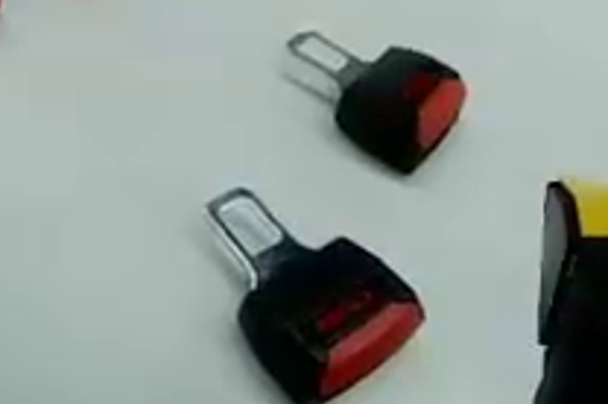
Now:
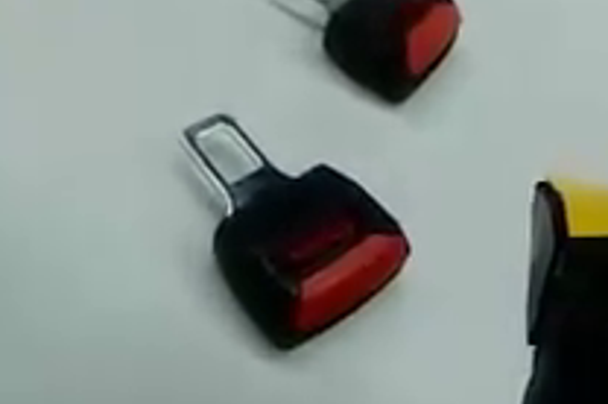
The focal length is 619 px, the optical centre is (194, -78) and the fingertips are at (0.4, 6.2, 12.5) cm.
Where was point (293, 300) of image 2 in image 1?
[320, 367]
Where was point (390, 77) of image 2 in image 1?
[400, 150]
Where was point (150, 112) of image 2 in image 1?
[168, 187]
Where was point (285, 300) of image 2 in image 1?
[312, 367]
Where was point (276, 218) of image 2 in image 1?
[300, 289]
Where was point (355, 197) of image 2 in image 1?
[373, 268]
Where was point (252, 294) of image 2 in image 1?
[279, 363]
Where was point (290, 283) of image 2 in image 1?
[317, 351]
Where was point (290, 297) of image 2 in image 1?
[318, 364]
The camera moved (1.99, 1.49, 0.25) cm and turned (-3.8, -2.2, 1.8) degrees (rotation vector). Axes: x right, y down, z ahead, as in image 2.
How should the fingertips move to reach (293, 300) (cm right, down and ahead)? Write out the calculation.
Same point in image 1: (320, 367)
Lens distortion: too large to triangulate
Estimated depth: about 15.6 cm
Right of the camera: about 2.9 cm
Down from the camera: about 11.1 cm
Offset = (right, down, depth) - fingertips = (2.9, 11.1, 15.6) - (0.4, 6.2, 12.5) = (2.5, 4.9, 3.1) cm
If I closed now, would that point be between the fingertips? no
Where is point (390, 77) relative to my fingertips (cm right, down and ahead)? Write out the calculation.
Same point in image 1: (400, 150)
Lens distortion: too large to triangulate
Estimated depth: about 24.4 cm
Right of the camera: about 8.2 cm
Down from the camera: about 6.5 cm
Offset = (right, down, depth) - fingertips = (8.2, 6.5, 24.4) - (0.4, 6.2, 12.5) = (7.8, 0.3, 11.9) cm
If I closed now, would that point be between the fingertips? no
